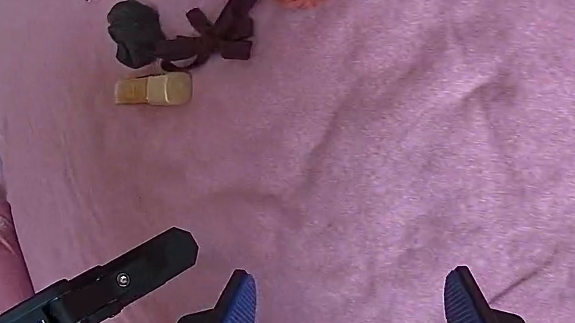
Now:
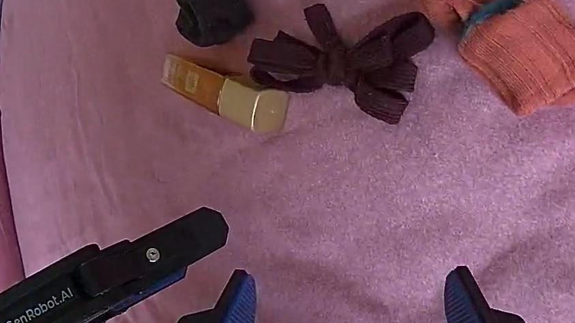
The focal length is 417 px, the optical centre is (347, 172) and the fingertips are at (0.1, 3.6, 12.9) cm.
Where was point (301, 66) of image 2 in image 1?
[191, 51]
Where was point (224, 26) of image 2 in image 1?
[147, 47]
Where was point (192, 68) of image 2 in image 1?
[130, 80]
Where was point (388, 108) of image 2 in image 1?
[241, 51]
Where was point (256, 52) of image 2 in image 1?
[161, 49]
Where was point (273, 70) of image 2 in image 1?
[175, 59]
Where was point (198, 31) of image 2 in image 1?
[130, 55]
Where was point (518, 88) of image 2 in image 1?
out of view
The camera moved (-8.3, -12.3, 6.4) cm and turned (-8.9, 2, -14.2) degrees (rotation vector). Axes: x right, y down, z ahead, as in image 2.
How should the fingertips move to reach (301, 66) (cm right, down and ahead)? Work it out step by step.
Same point in image 1: (191, 51)
Lens distortion: too large to triangulate
Estimated depth ≈ 23.7 cm
Right of the camera ≈ -2.7 cm
Down from the camera ≈ -6.2 cm
Offset = (right, down, depth) - fingertips = (-2.7, -6.2, 23.7) - (0.1, 3.6, 12.9) = (-2.8, -9.8, 10.8) cm
Between the fingers? no
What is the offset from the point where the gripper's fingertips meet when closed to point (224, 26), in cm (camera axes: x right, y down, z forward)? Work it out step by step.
Same point in image 1: (147, 47)
Lens distortion: too large to triangulate
Estimated depth ≈ 27.0 cm
Right of the camera ≈ -8.6 cm
Down from the camera ≈ -10.2 cm
Offset = (right, down, depth) - fingertips = (-8.6, -10.2, 27.0) - (0.1, 3.6, 12.9) = (-8.7, -13.8, 14.1) cm
Between the fingers? no
